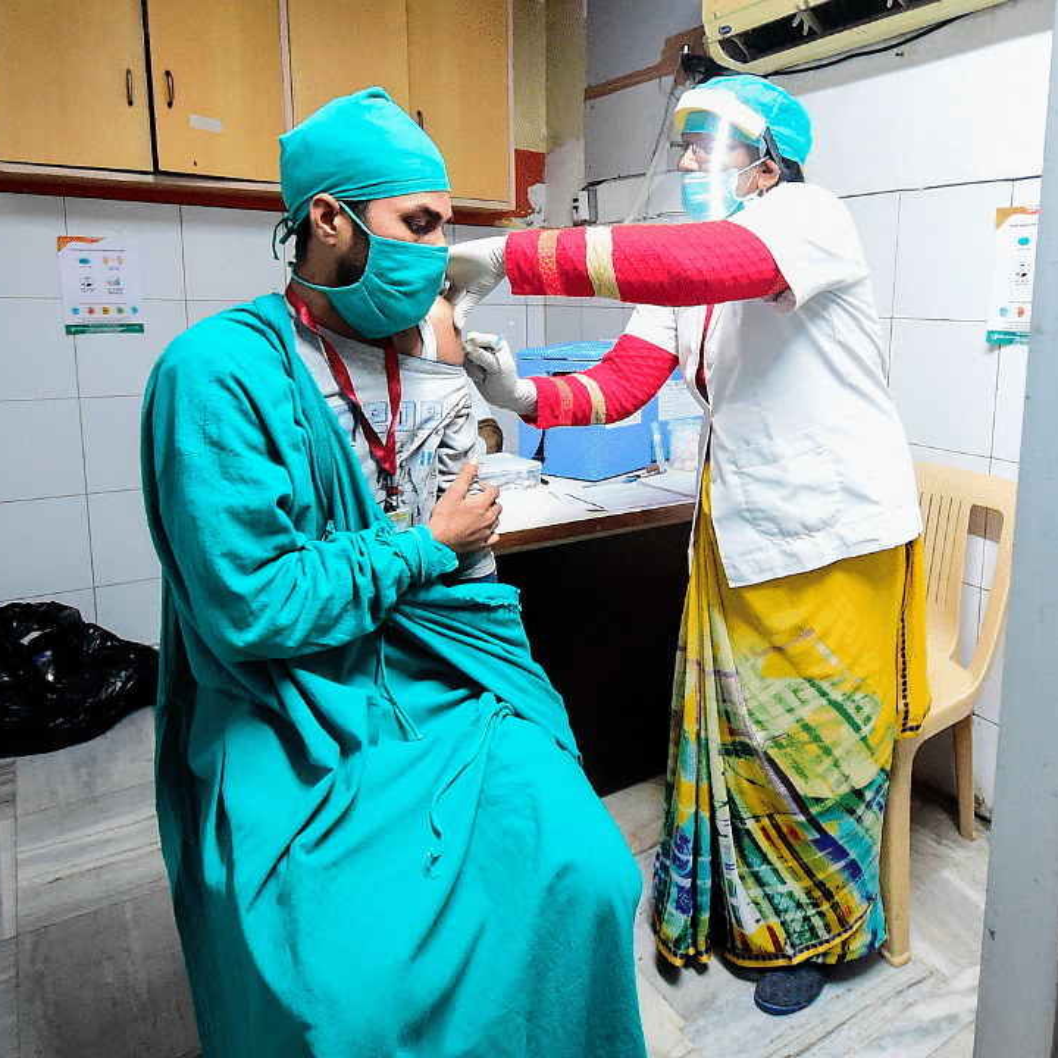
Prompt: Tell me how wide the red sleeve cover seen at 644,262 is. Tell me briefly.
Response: Best guess: 0.12 m.

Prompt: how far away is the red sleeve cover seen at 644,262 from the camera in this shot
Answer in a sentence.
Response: The red sleeve cover seen at 644,262 sits about 1.74 m away.

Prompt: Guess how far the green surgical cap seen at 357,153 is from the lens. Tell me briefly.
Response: Maybe 1.53 m.

